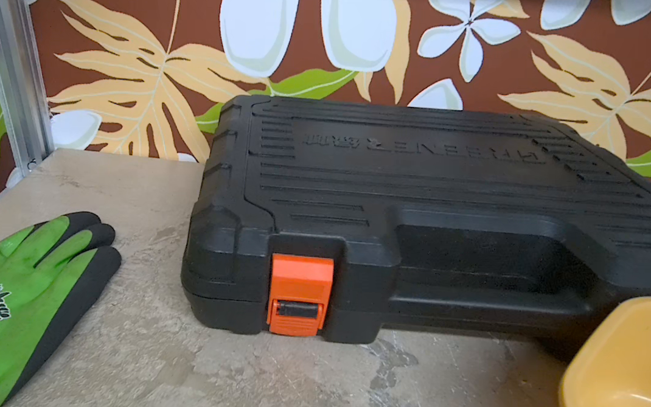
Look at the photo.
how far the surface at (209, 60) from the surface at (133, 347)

32.5 cm

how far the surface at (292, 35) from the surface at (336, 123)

12.1 cm

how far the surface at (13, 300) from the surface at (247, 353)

15.5 cm

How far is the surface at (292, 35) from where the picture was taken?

45.8 cm

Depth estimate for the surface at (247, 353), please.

25.5 cm

